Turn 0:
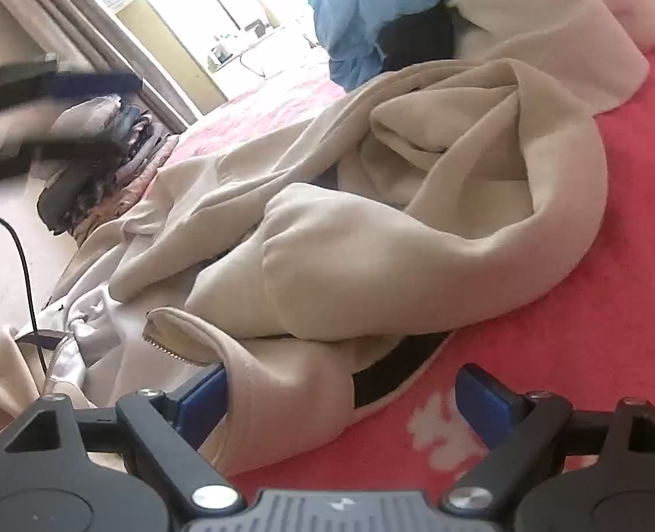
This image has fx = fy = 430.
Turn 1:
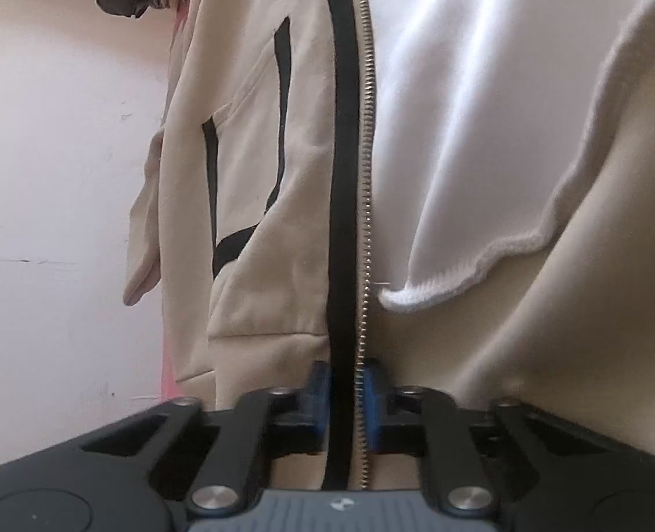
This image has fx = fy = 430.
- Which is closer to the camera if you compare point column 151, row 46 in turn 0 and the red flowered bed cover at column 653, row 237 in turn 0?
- Going with the red flowered bed cover at column 653, row 237 in turn 0.
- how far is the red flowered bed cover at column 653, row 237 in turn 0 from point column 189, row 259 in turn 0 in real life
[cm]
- My estimate is 28.2 cm.
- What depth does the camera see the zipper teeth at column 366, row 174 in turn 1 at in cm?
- Around 13.7 cm.
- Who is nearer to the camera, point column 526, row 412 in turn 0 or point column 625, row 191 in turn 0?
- Point column 526, row 412 in turn 0, by the look of it.
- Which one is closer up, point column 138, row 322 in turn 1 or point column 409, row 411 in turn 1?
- Closer: point column 409, row 411 in turn 1
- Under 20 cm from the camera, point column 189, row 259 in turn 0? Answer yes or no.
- No
